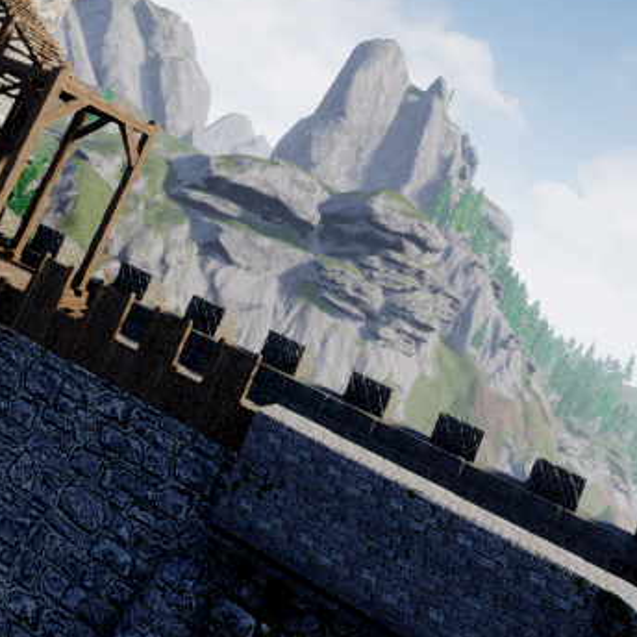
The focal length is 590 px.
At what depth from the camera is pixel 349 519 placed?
13.3m

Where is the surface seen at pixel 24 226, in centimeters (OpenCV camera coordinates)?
(-958, -331, 2154)

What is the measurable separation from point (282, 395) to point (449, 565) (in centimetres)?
752

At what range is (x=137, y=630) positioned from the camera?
48.2 feet

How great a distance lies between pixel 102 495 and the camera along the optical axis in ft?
53.4

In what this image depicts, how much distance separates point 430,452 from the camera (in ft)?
54.9

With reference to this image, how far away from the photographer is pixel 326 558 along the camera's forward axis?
13.4 metres

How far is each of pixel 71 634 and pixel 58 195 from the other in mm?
73121

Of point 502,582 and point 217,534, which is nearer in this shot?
point 502,582

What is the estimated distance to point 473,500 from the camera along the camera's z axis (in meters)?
16.3

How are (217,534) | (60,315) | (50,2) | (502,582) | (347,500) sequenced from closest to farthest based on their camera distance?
(502,582), (347,500), (217,534), (60,315), (50,2)

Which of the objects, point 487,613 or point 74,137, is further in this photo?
point 74,137

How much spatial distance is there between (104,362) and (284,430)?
17.8 feet

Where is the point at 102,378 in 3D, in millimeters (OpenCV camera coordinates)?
(-5218, 1318, 16507)

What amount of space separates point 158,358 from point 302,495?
16.7 ft

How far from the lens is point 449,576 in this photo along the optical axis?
1240 cm

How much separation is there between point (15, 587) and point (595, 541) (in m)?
14.3

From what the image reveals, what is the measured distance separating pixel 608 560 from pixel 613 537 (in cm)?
55

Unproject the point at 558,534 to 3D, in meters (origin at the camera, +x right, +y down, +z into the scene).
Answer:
(6.27, 5.43, 15.45)

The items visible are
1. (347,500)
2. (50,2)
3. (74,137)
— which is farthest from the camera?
(50,2)

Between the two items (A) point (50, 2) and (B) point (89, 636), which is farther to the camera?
(A) point (50, 2)

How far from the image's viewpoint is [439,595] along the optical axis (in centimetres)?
1246

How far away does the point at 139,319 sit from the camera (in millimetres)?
20530
